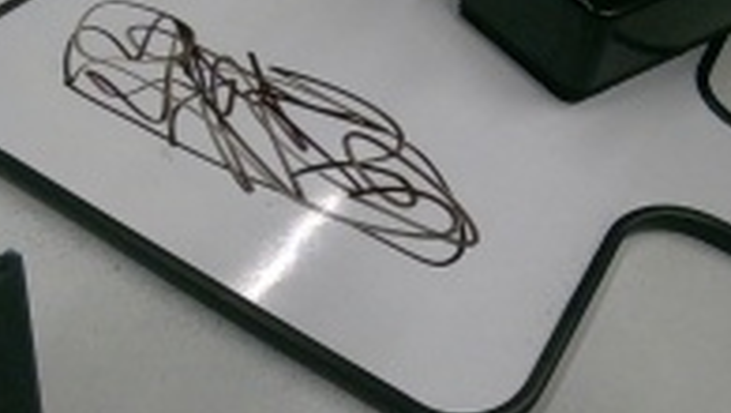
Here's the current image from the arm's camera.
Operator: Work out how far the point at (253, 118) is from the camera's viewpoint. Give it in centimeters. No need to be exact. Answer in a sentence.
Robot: The depth of the point at (253, 118) is 20 cm.
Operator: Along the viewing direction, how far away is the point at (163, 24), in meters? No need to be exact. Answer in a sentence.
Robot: Along the camera's viewing axis, the point at (163, 24) is 0.21 m out.
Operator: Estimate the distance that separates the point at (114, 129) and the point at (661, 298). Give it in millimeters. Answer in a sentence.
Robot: The estimated distance from the point at (661, 298) to the point at (114, 129) is 129 mm.
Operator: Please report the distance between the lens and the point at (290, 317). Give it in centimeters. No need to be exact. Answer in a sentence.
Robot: From the lens, the point at (290, 317) is about 16 cm away.
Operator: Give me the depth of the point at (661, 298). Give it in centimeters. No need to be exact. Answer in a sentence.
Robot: In this image, the depth of the point at (661, 298) is roughly 18 cm.
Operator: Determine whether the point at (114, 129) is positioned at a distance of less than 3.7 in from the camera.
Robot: No.
